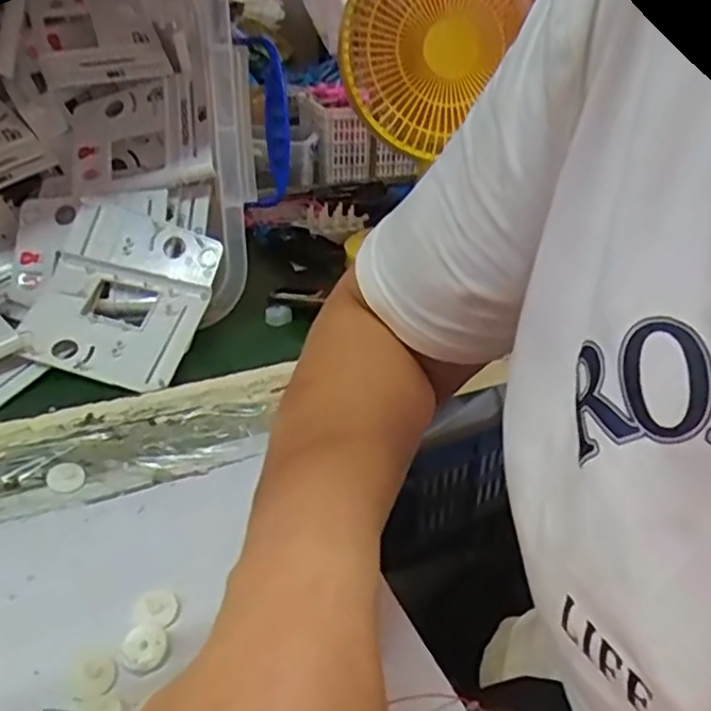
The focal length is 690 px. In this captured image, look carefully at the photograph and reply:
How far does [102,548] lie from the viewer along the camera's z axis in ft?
1.36

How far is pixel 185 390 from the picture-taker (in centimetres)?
54.9

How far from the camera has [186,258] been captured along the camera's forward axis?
658mm

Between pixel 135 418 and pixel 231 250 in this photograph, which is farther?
pixel 231 250

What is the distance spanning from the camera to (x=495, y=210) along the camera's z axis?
0.31 meters

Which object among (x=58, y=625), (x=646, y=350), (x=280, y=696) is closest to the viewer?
(x=280, y=696)

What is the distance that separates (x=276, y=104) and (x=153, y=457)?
0.34m

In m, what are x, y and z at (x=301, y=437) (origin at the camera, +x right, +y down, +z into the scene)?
(-0.024, 0.037, 0.306)

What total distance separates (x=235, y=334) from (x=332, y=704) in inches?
19.47

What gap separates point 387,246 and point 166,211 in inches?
14.61

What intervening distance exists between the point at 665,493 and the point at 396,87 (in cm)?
57.8

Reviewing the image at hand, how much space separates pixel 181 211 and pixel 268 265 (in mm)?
149

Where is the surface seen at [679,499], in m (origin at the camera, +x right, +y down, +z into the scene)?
(0.100, 0.044, 0.212)

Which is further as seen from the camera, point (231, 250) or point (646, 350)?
point (231, 250)

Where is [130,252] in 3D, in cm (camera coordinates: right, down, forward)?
(-21.6, -9.9, 66.2)

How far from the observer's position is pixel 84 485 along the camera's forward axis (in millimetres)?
466

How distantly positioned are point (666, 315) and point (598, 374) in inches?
1.16

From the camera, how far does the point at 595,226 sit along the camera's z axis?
0.26 m

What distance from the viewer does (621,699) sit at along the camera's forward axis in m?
0.23

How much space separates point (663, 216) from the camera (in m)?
0.23

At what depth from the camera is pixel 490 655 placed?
1.467ft

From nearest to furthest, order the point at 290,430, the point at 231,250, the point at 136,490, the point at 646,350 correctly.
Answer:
the point at 646,350
the point at 290,430
the point at 136,490
the point at 231,250

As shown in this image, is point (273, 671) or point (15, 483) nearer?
point (273, 671)
